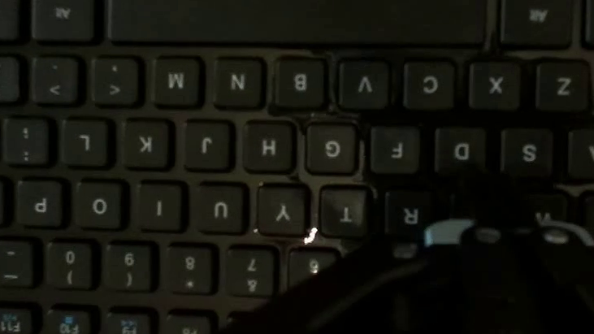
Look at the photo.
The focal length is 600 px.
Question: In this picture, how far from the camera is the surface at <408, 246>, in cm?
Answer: 12.0cm

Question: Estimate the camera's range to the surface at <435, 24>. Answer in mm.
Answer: 166mm

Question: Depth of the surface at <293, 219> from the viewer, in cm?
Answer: 17.9cm

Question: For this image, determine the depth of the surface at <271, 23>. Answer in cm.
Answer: 17.6cm

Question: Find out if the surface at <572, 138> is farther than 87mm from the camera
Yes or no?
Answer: Yes

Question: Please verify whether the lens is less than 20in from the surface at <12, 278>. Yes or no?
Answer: Yes

